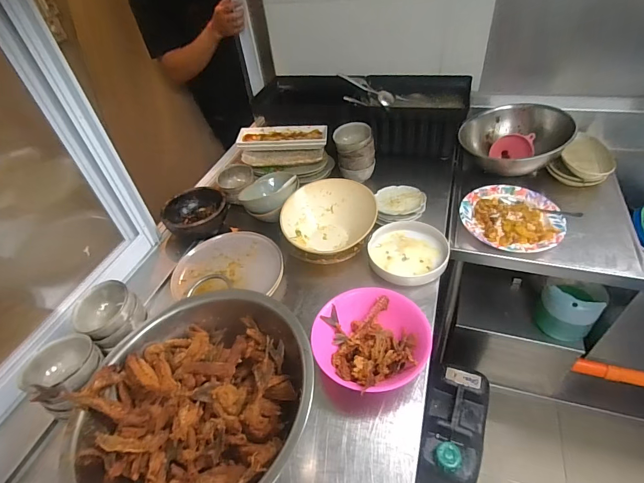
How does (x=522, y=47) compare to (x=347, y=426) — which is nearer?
(x=347, y=426)

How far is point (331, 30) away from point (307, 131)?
35.2 centimetres

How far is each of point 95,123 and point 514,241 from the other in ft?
3.19

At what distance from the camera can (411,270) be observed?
2.796 ft

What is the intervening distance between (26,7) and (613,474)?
1.93m

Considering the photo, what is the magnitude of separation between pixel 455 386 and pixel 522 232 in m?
0.51

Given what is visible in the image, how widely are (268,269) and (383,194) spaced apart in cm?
39.5

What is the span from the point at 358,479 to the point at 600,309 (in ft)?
2.62

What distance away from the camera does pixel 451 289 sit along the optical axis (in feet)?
3.47

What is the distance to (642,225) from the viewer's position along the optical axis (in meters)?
1.09

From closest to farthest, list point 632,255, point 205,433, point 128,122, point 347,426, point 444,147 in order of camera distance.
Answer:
1. point 205,433
2. point 347,426
3. point 632,255
4. point 444,147
5. point 128,122

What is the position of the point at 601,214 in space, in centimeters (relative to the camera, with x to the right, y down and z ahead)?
(72.4, -7.0, 95.1)

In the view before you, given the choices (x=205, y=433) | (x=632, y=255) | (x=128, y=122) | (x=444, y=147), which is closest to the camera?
(x=205, y=433)

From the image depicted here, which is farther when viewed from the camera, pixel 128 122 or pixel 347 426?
pixel 128 122

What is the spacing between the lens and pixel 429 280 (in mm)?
837

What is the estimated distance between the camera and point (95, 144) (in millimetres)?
784

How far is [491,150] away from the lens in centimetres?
110.7

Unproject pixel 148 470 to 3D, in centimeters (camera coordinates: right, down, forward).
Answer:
(-24.9, 32.8, 52.6)

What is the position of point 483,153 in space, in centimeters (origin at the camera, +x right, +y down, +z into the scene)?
(49.4, -26.7, 112.0)

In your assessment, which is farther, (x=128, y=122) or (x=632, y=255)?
(x=128, y=122)

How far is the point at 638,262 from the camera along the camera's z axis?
84.1 centimetres

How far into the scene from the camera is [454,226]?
0.97 m

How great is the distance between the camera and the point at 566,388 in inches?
51.14
